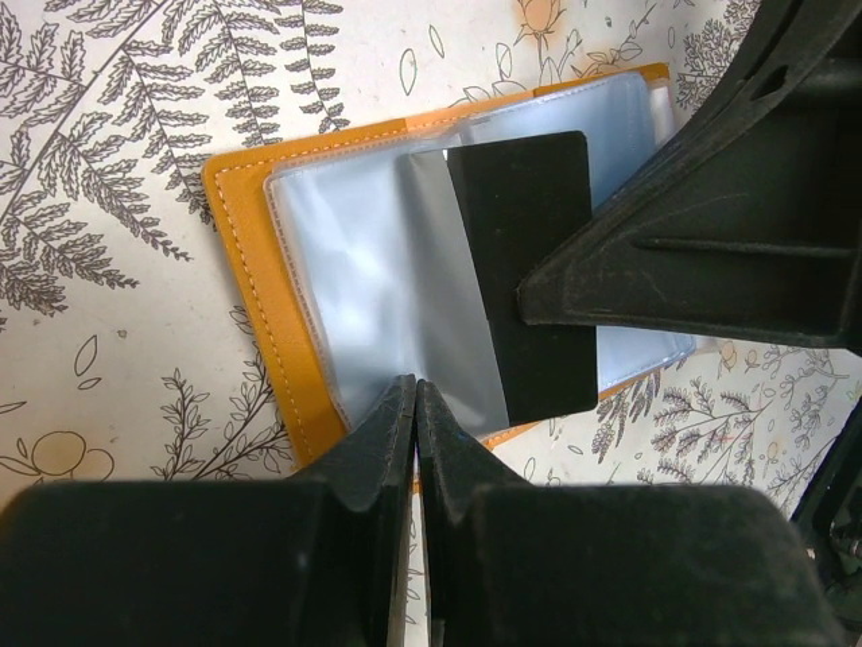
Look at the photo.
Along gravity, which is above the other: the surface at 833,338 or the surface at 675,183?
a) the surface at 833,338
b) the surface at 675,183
a
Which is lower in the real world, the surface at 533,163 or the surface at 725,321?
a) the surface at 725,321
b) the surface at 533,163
b
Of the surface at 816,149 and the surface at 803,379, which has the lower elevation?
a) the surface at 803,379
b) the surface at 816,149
a
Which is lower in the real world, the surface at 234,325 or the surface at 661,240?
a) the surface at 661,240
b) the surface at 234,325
b
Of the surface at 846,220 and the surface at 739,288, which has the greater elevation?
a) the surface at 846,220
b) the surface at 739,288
a
